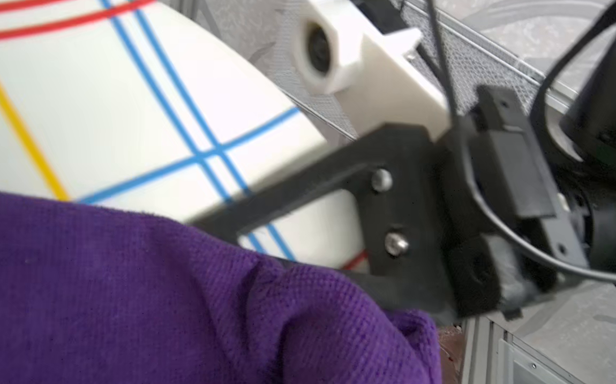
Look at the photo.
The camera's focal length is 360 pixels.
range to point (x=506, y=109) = 11.4 centimetres
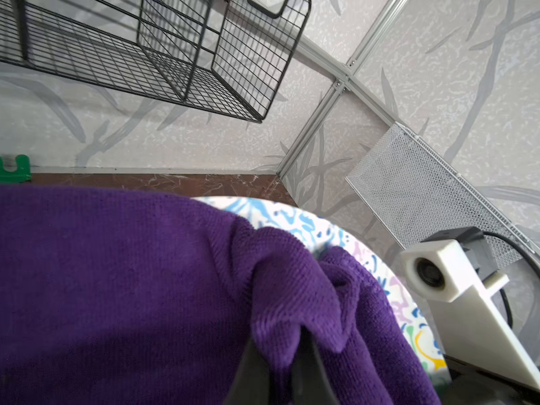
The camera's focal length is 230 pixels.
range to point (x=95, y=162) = 49.5 centimetres
